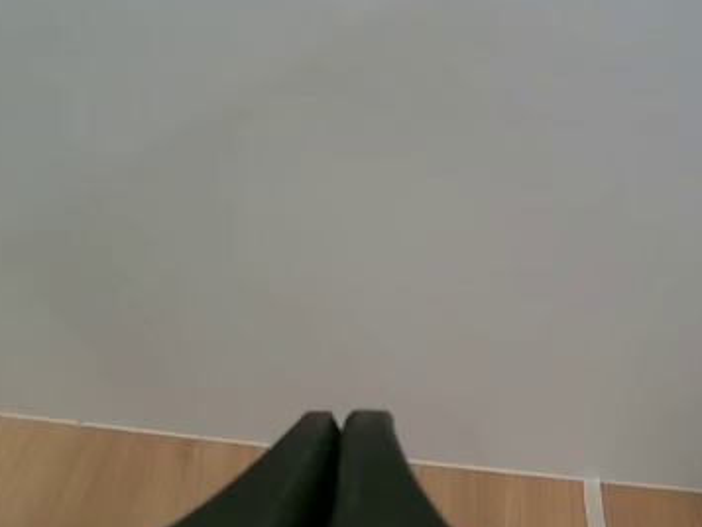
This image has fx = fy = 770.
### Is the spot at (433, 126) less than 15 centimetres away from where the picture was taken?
no

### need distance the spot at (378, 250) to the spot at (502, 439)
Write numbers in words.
eighteen centimetres

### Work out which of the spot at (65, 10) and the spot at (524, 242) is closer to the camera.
the spot at (65, 10)

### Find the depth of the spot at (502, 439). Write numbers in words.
forty-nine centimetres

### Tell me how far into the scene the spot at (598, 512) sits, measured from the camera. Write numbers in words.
forty-nine centimetres

